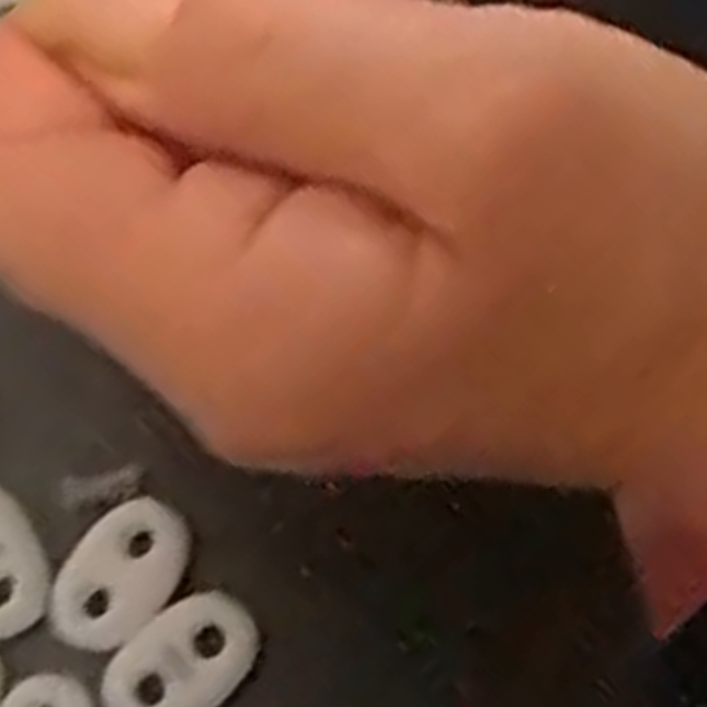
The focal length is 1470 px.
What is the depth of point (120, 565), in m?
0.210
